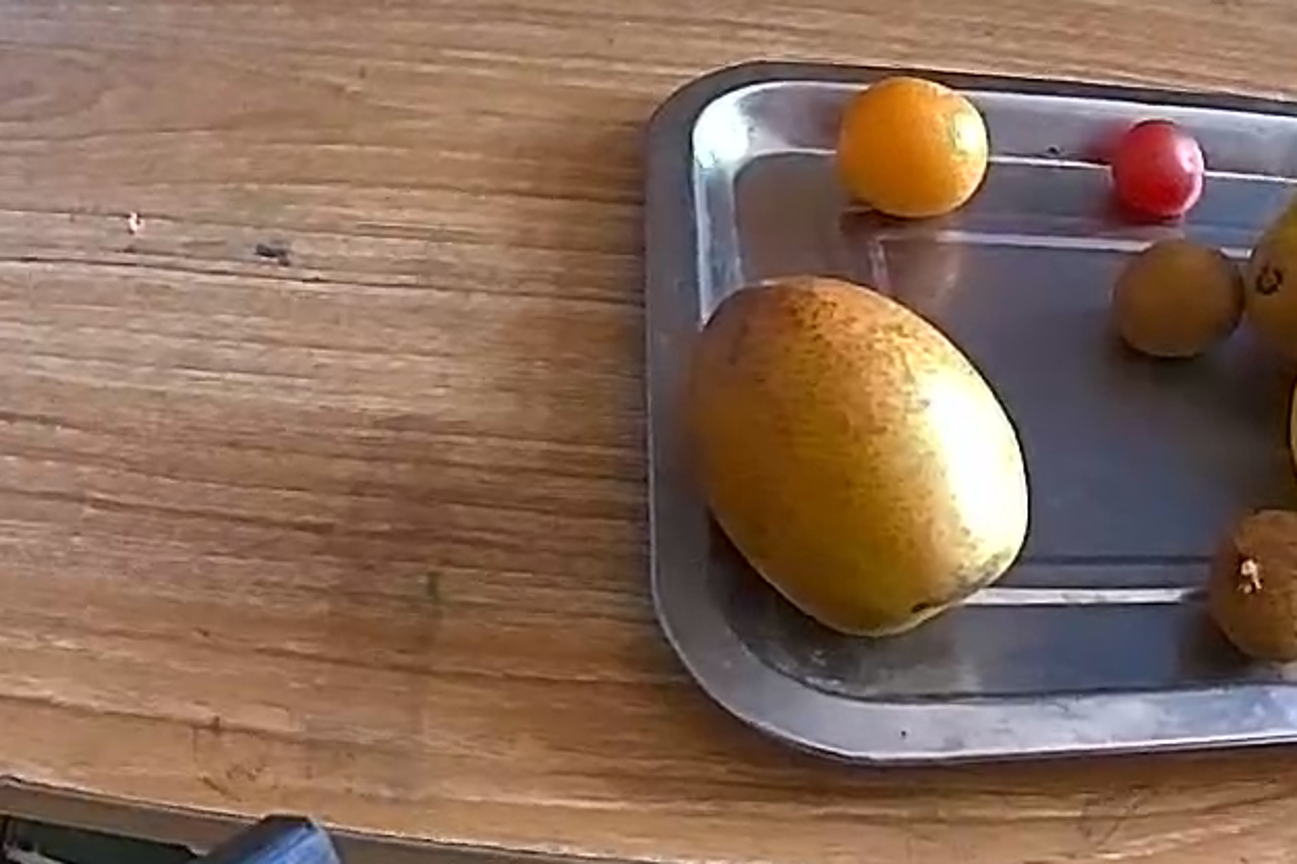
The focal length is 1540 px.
Looking at this photo's reflection in a mirror, which side of the picture is the small orange @ (914, 141) on, right or left?
a) left b) right
a) left
If a line-scan sensor read this frame column by column starting from the right edge, which would it capture first, the cherry tomato @ (1155, 168) or the small orange @ (914, 141)?
a) the small orange b) the cherry tomato
b) the cherry tomato
With sorted(objs, key=lambda o: o.x), would the cherry tomato @ (1155, 168) appear after or before a detection at the image's centre column?
a) after b) before
a) after
